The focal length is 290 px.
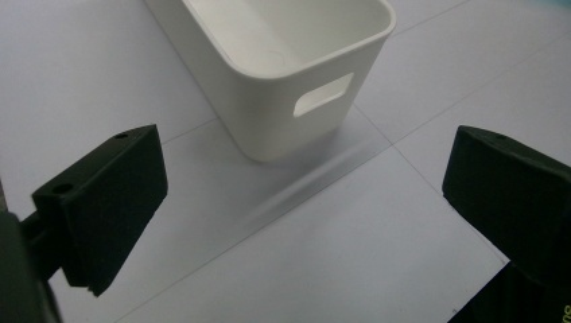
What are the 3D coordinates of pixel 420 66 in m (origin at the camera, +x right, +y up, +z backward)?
(0.127, 0.089, -0.272)

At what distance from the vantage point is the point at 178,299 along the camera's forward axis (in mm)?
166

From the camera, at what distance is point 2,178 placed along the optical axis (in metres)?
0.193

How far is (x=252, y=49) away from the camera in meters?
0.266

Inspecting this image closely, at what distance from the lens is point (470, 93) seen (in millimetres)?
261

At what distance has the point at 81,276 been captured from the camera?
0.061m

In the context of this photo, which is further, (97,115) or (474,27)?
(474,27)

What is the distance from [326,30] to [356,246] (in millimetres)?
152

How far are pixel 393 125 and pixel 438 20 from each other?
157 millimetres

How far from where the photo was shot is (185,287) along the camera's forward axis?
0.170 meters

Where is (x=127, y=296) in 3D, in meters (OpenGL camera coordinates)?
(-0.090, -0.077, -0.165)

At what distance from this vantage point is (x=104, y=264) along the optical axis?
0.215ft

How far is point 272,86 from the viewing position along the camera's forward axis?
5.19 inches

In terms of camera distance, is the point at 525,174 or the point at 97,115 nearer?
the point at 525,174

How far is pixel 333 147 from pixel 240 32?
0.477 feet

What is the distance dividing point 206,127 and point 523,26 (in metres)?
0.349

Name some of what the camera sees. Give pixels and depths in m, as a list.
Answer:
- bin (283, 86): 0.134 m

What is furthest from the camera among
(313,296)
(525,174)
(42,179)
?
(42,179)
